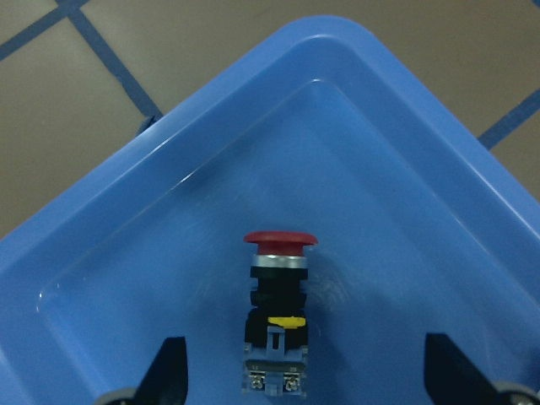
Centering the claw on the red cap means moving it 0.012 metres left and 0.035 metres up.
